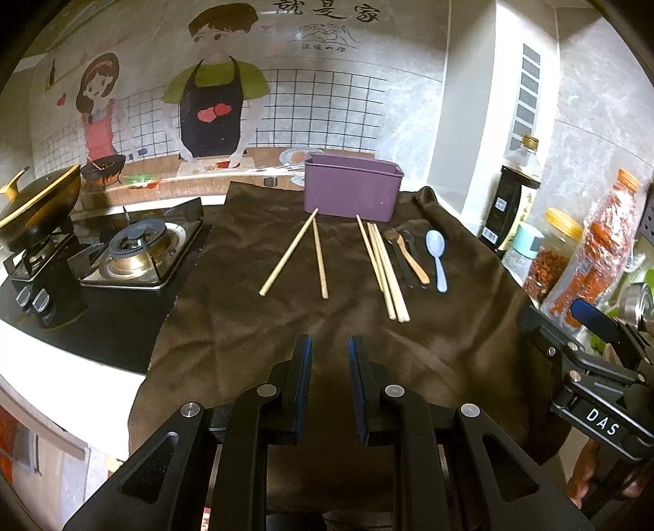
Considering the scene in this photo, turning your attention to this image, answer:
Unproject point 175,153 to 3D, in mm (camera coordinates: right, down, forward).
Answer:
(-383, -306, 492)

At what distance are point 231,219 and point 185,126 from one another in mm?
312

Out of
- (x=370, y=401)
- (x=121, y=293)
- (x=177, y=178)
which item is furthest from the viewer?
(x=177, y=178)

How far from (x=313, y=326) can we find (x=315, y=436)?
0.400ft

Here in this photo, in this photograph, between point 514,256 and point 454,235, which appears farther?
point 454,235

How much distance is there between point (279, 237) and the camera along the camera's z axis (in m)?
0.404

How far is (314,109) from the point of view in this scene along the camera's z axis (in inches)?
18.62

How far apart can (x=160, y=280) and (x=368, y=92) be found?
55.0 centimetres

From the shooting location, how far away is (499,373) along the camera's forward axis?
0.735ft

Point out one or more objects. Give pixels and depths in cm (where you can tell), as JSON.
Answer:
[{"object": "brown cloth", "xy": [327, 318], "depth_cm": 28.1}, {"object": "gold handle", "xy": [12, 186]}, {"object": "purple utensil holder", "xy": [352, 190], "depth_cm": 45.1}, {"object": "light blue spoon", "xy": [436, 255], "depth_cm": 40.8}, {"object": "gas stove", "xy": [138, 253], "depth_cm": 30.6}, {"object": "wooden spoon", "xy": [417, 268], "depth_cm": 36.5}]

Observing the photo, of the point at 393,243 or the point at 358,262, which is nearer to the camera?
the point at 358,262

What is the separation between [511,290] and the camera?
0.301 m

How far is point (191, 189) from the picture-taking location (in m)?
0.544

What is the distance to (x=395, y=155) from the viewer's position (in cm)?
55.2

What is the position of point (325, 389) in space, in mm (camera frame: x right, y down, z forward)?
(-2, 103, 213)

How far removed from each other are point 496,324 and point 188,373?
0.370 meters

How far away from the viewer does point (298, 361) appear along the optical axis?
0.314 feet

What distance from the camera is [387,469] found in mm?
154
